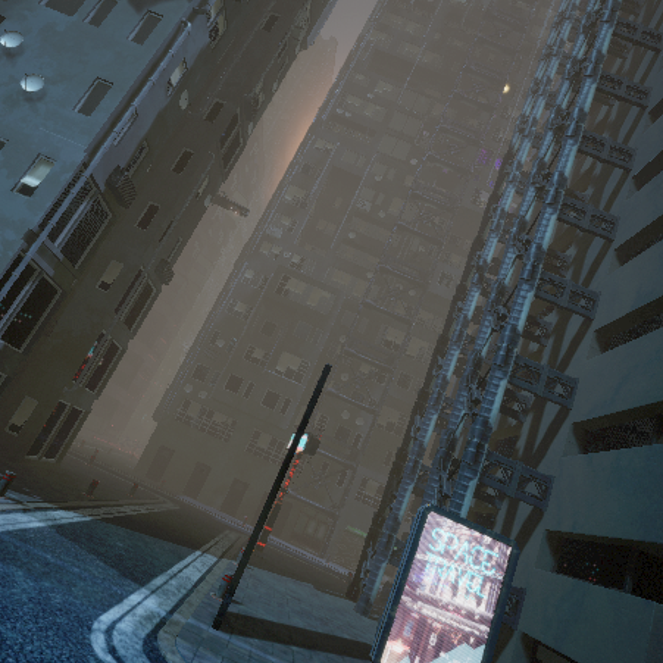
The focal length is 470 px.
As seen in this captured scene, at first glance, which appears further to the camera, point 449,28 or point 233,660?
point 449,28

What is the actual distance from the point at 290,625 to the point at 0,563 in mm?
6570

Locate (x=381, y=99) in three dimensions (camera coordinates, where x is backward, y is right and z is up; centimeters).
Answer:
(-4719, 476, 2253)

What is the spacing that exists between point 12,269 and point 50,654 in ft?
33.9

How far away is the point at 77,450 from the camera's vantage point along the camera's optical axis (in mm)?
30076

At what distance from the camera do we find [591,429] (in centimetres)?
1313

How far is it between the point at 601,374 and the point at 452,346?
7.84 m

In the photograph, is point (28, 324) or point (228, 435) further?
point (228, 435)

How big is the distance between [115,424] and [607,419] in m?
63.3

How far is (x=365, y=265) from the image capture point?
138 ft

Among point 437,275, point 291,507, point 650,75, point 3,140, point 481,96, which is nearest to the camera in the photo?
point 3,140

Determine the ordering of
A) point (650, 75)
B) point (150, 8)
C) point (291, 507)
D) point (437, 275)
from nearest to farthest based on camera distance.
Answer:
point (150, 8) → point (650, 75) → point (291, 507) → point (437, 275)

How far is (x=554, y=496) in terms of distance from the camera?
40.9ft

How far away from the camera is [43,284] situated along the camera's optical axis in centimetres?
1363

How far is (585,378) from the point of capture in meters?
13.6

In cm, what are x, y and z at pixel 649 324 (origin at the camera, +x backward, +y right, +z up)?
(-1280, 836, 16)

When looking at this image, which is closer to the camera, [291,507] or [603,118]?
[603,118]

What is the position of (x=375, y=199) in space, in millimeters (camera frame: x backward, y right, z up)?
(-43265, 3886, 11835)

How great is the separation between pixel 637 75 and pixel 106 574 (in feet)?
83.0

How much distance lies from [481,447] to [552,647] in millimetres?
4658

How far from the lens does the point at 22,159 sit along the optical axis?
12.7 meters

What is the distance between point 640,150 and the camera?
16.8m

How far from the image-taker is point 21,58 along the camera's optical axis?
1377 cm
